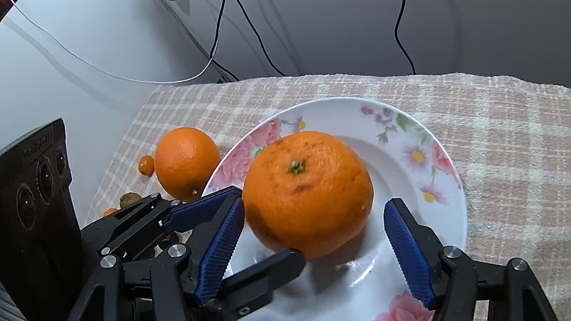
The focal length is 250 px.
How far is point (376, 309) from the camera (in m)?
0.11
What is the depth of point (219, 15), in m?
0.43
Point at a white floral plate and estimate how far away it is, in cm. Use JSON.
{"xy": [350, 313], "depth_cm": 11.4}
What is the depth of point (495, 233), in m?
0.11
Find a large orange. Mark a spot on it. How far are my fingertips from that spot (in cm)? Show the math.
Where the fingertips would meet: pixel (314, 206), depth ~ 12.9 cm
Large orange: pixel (309, 192), depth ~ 11.4 cm
Forward = object depth - fingertip depth = 11.4 - 12.9 = -1.5 cm
Right of the fingertips ~ -0.3 cm
Down from the fingertips ~ -1.1 cm
Total distance = sqrt(forward**2 + right**2 + down**2) = sqrt((-1.5)**2 + (-0.3)**2 + (-1.1)**2) = 1.9 cm
